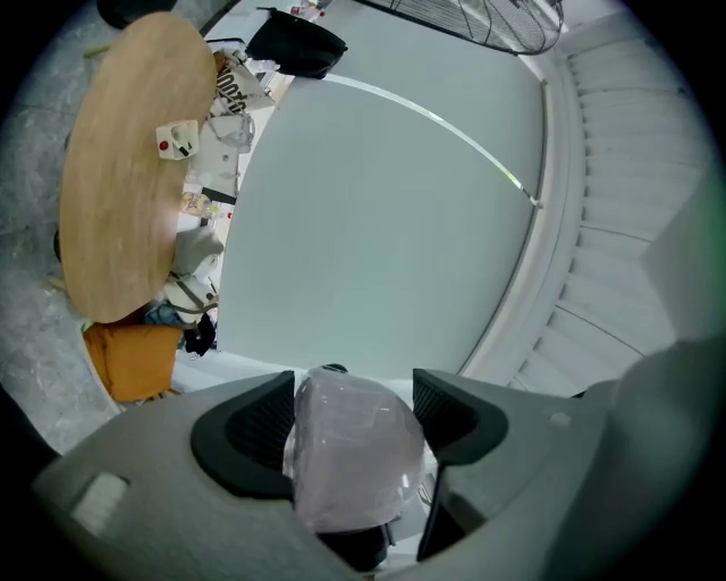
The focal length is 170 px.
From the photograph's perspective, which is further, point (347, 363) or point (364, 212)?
point (347, 363)

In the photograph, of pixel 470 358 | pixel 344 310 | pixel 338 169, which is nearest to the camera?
pixel 338 169

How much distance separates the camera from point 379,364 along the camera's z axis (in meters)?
1.168

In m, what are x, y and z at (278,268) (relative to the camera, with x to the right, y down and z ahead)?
(-0.434, -0.106, 0.846)

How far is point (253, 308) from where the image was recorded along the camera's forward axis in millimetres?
871

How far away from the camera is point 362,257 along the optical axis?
3.028ft

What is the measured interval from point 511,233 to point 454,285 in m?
0.715

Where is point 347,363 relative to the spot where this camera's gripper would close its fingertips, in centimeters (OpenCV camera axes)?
(-9.9, 46.0, 99.8)

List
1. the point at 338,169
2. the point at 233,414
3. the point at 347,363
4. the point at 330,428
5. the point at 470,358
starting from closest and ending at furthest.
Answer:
the point at 233,414, the point at 330,428, the point at 338,169, the point at 347,363, the point at 470,358

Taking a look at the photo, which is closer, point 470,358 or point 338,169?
point 338,169

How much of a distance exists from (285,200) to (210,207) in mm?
363

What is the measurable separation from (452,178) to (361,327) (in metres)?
1.099

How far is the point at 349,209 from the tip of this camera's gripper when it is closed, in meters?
0.866

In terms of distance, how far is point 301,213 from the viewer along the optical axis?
31.35 inches

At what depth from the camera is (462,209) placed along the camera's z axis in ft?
3.140

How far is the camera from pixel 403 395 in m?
1.156

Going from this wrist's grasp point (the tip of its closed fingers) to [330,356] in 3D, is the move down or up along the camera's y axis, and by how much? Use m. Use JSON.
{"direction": "down", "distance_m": 0.394}

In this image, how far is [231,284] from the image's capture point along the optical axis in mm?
808

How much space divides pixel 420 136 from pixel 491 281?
1.166 metres

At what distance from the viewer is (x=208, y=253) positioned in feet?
2.114

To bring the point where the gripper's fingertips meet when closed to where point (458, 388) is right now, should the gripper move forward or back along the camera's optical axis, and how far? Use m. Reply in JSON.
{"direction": "back", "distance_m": 0.050}

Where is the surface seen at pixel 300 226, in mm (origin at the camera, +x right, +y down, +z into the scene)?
(-309, -315, 812)

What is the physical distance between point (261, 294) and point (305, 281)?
25.9 cm

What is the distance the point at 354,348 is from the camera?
3.550ft

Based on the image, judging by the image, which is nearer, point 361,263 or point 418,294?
point 361,263

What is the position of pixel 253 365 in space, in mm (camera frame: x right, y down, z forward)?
(-692, 500, 942)

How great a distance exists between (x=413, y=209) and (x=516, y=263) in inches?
44.31
